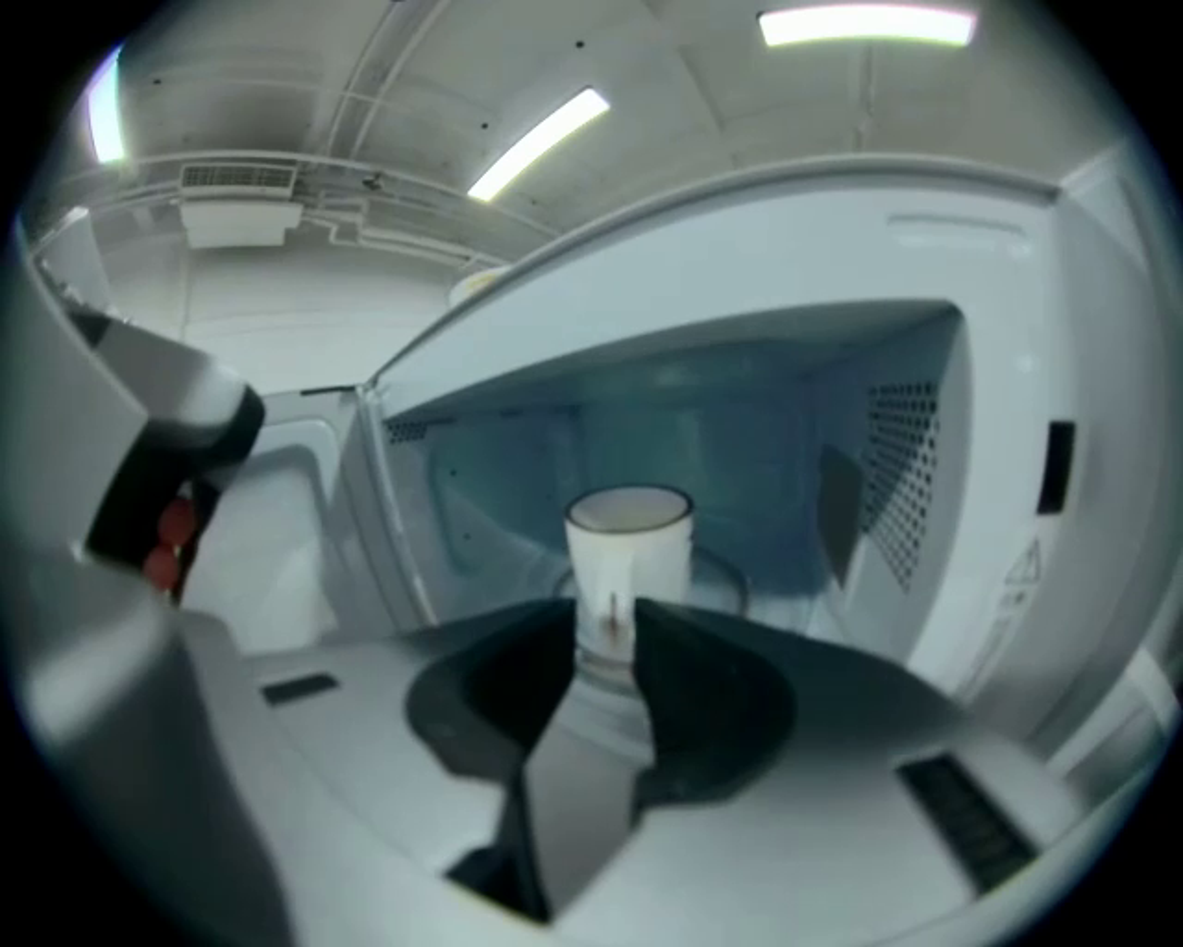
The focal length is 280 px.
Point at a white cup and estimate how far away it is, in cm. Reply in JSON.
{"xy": [625, 533], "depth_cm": 13.7}
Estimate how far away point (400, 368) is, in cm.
13.9
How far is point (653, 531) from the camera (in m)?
0.135
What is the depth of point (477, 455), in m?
0.255
